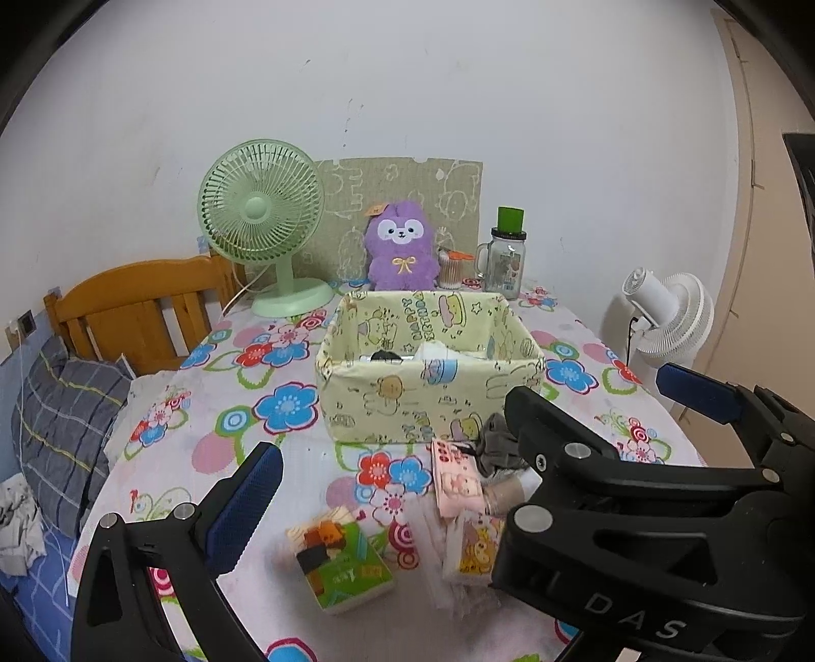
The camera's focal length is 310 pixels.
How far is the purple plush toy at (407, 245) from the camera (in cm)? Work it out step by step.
Actual size ≈ 12.8 cm
Edges: (368, 250), (432, 243)
Size in the image = √((432 − 368)² + (250 − 243)²) = 64 px
Distance from the camera = focal length × actual size / size in the image = 310 × 12.8 / 64 = 62.0 cm
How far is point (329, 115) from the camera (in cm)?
50.1
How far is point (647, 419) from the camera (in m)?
0.310
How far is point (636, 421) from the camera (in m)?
0.308
